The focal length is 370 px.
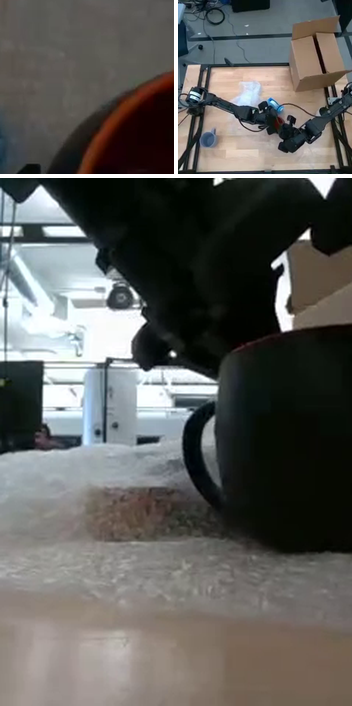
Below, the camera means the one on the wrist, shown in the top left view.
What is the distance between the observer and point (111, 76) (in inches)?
9.24

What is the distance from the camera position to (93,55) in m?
0.241

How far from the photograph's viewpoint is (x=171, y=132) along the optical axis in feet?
0.428

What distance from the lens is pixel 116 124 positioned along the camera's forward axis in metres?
0.088

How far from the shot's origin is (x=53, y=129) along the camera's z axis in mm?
212

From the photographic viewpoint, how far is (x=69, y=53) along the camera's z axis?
9.46 inches

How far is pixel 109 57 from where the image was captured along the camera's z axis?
24.2 cm

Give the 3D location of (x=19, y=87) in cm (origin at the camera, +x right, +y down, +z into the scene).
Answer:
(-4.1, 0.0, 22.4)

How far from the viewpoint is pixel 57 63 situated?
0.236 metres

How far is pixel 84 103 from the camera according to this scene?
0.731ft

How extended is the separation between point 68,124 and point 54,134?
10 mm

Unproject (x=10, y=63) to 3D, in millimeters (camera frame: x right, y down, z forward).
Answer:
(-49, -15, 232)

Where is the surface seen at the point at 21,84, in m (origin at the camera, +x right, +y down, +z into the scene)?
(-0.041, -0.002, 0.226)
